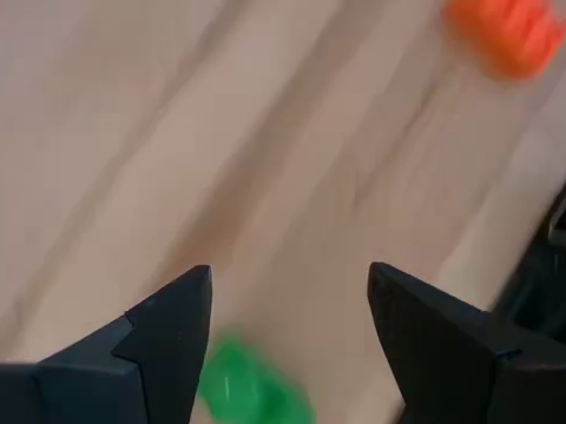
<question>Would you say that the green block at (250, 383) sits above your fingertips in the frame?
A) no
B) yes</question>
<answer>A)</answer>
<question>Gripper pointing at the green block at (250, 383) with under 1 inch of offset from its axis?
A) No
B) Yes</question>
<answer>A)</answer>
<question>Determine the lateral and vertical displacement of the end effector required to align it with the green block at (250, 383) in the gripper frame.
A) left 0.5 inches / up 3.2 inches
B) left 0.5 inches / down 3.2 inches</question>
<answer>B)</answer>
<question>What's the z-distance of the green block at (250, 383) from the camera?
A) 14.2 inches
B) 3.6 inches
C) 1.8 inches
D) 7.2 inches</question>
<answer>D)</answer>
